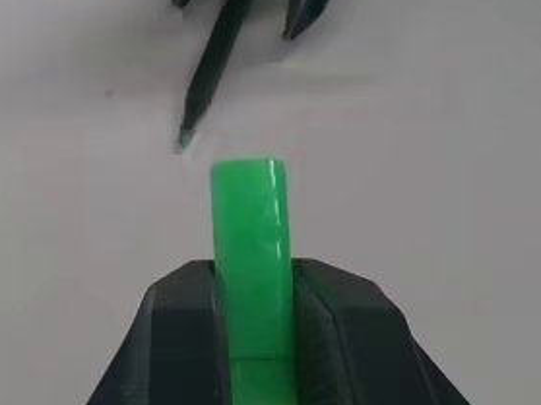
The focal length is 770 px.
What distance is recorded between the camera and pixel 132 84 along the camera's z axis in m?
0.309

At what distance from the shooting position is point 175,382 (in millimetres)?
70

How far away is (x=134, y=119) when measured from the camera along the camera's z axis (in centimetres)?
29.9

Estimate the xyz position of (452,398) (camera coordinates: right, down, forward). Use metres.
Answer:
(0.016, 0.018, 0.071)

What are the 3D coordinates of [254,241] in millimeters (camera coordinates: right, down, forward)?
(-2, 5, 96)

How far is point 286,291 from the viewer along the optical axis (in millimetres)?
94

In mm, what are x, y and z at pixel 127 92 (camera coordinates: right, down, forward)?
(-58, -45, 307)

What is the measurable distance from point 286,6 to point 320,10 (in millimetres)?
29

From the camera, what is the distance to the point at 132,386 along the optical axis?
7.1 cm

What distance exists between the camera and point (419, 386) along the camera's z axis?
0.232ft

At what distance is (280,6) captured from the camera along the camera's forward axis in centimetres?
32.0

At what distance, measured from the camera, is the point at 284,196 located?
98 mm

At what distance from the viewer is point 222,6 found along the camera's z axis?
325mm

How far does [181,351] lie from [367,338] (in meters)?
0.018
